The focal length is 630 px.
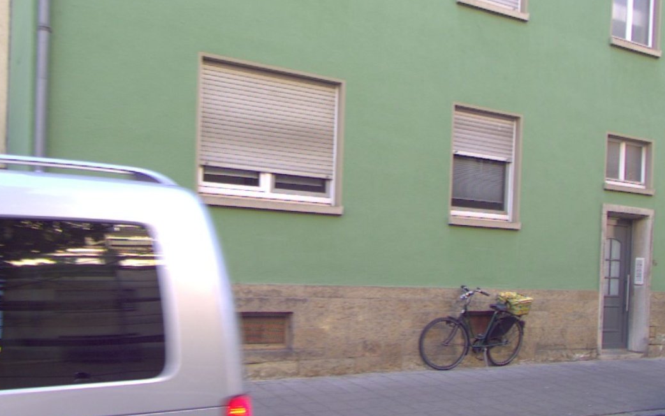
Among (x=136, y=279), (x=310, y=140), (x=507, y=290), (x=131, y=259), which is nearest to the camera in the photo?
(x=136, y=279)

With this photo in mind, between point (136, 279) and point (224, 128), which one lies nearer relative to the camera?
point (136, 279)

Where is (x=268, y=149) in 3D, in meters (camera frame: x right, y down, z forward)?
(-0.80, -0.67, 7.70)

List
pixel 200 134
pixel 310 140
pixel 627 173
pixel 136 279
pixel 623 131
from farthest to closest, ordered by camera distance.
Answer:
pixel 627 173, pixel 623 131, pixel 310 140, pixel 200 134, pixel 136 279

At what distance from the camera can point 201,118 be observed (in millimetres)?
7237

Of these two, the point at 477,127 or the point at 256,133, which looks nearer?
the point at 256,133

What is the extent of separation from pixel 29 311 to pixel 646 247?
1137 cm

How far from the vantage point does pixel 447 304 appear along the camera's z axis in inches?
350

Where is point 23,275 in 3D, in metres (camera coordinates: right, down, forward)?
(-0.99, 0.20, 1.91)

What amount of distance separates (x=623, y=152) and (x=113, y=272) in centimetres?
1122

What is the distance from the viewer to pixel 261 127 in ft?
25.1

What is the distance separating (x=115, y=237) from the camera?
2.05 metres

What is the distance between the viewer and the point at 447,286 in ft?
29.5

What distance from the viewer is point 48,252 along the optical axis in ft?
6.68

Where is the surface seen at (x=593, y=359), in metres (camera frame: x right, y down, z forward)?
(4.07, 2.30, 10.14)

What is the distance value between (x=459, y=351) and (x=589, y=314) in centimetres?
321

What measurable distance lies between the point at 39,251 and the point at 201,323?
1.87ft

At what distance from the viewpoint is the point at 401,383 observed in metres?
7.55

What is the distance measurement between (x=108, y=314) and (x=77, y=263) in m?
0.19

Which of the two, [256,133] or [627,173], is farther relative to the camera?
[627,173]

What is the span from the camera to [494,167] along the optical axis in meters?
9.82

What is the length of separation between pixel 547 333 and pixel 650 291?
263 centimetres

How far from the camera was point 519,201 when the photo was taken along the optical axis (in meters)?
9.82
